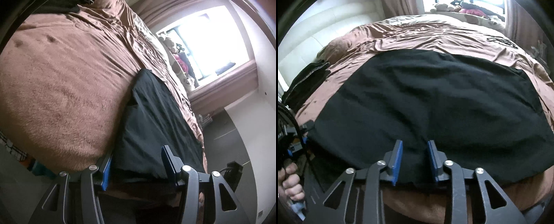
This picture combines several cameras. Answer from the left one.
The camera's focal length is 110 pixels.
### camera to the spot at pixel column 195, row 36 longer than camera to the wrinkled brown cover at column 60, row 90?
Yes.

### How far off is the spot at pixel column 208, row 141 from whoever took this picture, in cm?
Approximately 164.7 cm.

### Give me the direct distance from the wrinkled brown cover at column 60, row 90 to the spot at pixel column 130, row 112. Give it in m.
It's about 0.092 m.

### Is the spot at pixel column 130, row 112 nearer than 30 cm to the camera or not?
Yes.

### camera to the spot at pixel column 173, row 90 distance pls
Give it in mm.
Looks like 628 mm.

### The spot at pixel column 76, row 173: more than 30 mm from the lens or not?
Yes.

